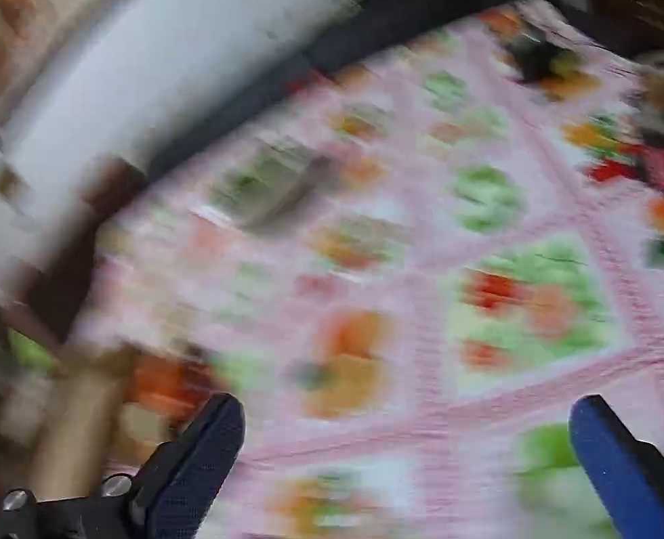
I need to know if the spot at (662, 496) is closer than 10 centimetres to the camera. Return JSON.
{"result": true}

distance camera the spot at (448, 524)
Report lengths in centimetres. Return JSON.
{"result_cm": 16.7}

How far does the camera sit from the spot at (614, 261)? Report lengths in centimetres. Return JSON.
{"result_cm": 20.8}

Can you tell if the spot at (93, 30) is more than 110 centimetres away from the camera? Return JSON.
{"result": true}

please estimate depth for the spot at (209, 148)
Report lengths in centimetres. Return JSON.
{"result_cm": 166.1}

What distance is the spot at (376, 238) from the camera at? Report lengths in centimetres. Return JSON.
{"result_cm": 36.8}

